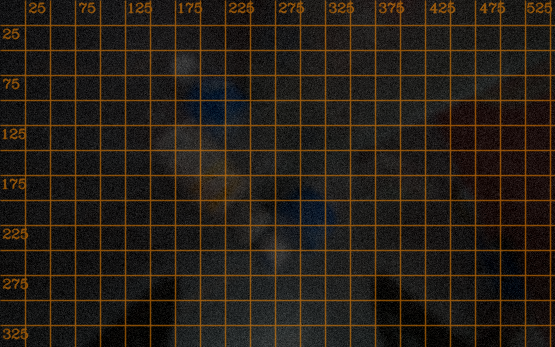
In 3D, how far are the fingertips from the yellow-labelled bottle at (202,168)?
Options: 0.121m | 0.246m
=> 0.121m
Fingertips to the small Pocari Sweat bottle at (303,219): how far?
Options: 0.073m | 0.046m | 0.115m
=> 0.115m
